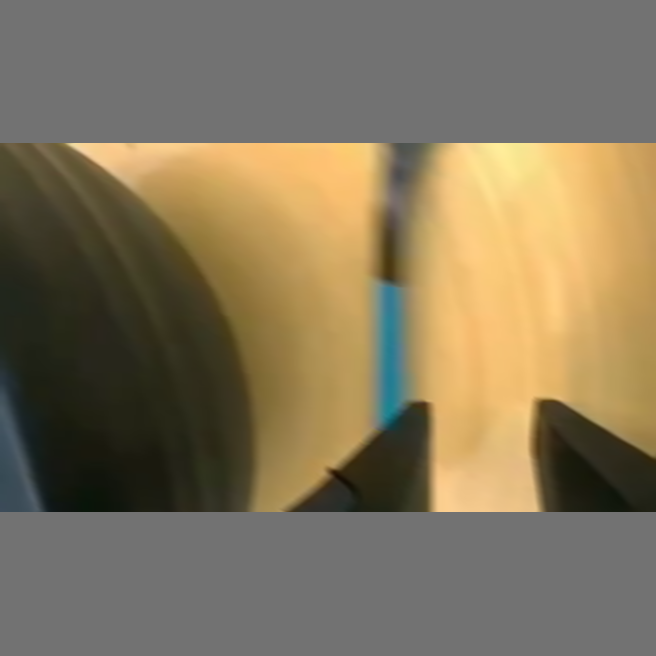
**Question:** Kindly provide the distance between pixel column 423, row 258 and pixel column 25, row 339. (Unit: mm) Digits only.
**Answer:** 70

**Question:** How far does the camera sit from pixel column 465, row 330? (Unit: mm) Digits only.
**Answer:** 115

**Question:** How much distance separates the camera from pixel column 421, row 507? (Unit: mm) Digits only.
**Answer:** 84

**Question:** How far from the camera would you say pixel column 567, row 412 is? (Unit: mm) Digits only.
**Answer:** 92

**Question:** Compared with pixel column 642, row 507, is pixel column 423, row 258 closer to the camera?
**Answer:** nope

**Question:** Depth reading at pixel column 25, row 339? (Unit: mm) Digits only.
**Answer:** 82

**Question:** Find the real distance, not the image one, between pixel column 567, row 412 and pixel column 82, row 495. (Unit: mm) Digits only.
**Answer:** 72

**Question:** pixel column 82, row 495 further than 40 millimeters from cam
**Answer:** yep

